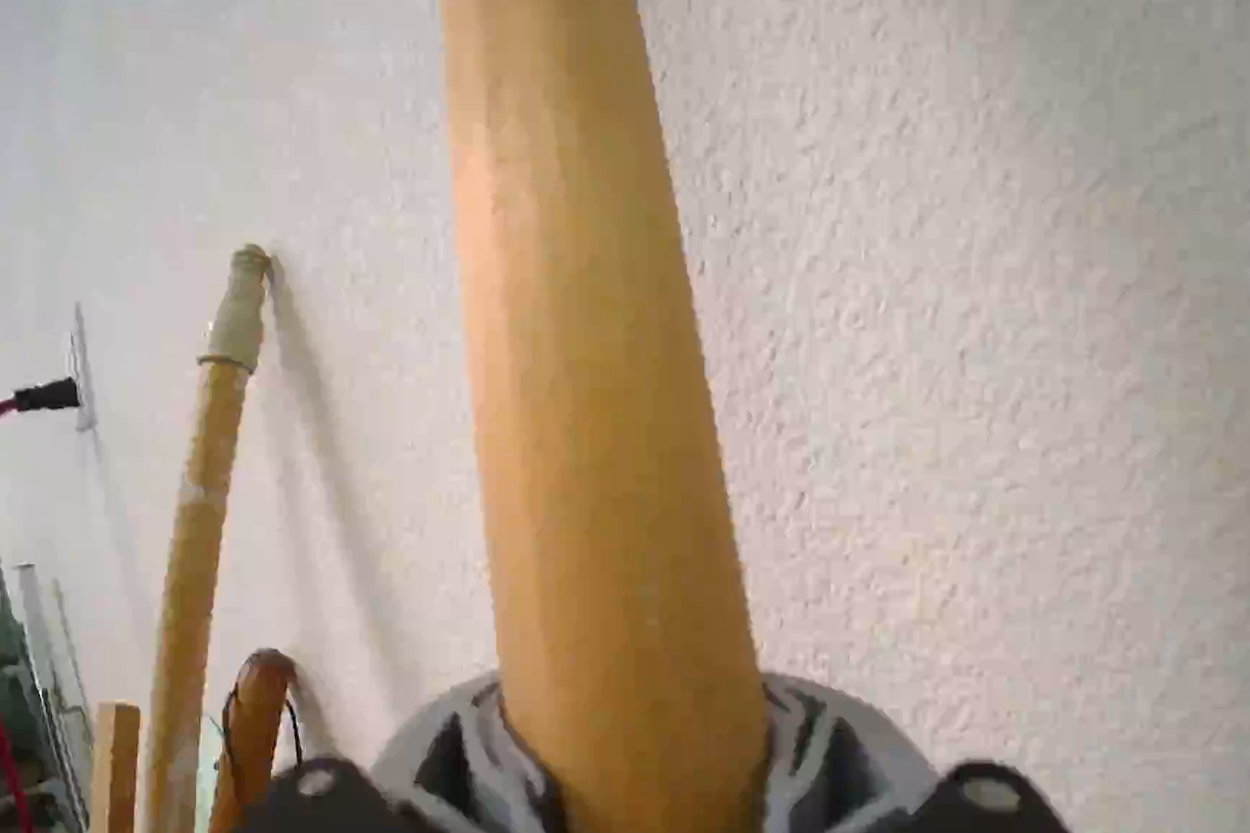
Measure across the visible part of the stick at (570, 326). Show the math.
Real size ≈ 3.1 cm
Endpoints: (466, 345), (693, 306)
Size in pixels = sqrt((693 - 466)^2 + (345 - 306)^2) = 230 px
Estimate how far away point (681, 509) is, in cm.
8.4
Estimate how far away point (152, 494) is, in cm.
52.7
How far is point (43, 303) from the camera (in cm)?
68.0
